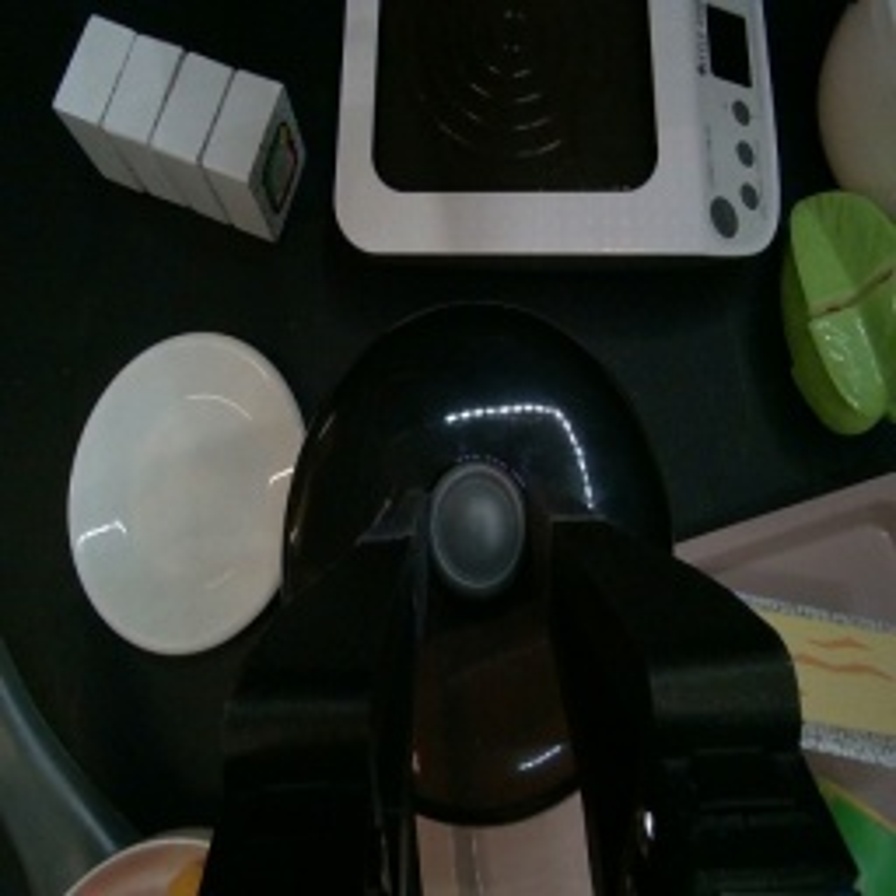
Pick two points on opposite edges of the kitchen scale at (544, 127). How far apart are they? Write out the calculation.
Actual size ≈ 17.9 cm
Edges: (341, 129), (771, 129)
Size in the image = 771 − 341 = 430 px
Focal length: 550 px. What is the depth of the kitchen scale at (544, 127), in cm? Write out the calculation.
Distance = focal length × actual size / size in the image = 550 × 17.9 / 430 = 22.9 cm
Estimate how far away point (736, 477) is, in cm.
23.0
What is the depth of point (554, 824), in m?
0.208
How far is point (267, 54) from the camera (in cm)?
28.3
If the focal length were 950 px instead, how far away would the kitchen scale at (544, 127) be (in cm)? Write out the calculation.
Distance = focal length × actual size / size in the image = 950 × 17.9 / 430 = 39.5 cm
